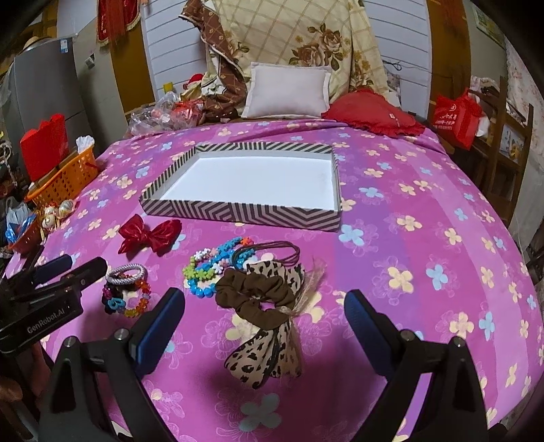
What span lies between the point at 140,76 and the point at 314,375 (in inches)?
66.11

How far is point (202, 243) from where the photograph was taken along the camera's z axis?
0.903ft

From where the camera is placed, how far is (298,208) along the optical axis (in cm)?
25.2

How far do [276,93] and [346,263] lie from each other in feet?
2.944

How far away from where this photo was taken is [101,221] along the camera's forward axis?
0.351m

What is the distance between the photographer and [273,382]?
147mm

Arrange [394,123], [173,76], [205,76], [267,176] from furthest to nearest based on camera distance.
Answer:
[173,76]
[205,76]
[394,123]
[267,176]

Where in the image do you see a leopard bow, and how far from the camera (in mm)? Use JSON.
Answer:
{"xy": [269, 347], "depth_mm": 159}

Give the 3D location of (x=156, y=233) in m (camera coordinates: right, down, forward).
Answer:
(-0.157, 0.002, 0.280)

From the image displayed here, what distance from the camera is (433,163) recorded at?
414 mm

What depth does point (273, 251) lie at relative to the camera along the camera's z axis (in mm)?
255

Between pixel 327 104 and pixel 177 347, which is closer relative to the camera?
pixel 177 347

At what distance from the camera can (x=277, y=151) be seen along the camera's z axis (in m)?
0.430

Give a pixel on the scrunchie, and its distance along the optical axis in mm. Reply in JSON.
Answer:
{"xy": [255, 295], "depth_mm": 186}

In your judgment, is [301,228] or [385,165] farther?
[385,165]

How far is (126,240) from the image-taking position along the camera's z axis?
26.7 cm

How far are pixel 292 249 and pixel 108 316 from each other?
0.258 m

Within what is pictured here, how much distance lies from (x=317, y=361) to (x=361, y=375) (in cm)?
4.6

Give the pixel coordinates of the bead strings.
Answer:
(214, 269)

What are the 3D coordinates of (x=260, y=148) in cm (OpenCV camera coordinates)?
(-0.4, -18.6, 43.6)
